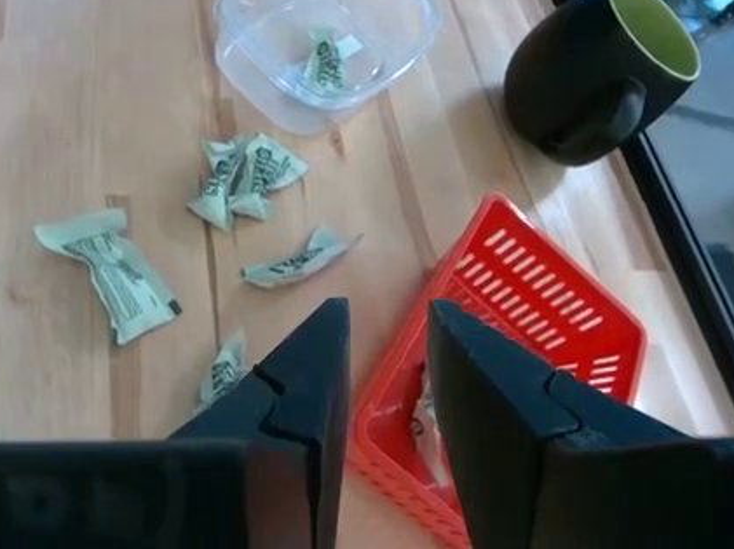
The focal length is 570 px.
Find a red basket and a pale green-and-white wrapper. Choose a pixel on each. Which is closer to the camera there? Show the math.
Red basket: at (508, 276), depth ≈ 31.0 cm
Pale green-and-white wrapper: at (138, 302), depth ≈ 23.4 cm
Depths: 23.4 < 31.0
Answer: pale green-and-white wrapper
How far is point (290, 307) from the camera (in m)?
0.27
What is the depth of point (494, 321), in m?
0.32
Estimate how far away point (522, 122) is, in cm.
40.5
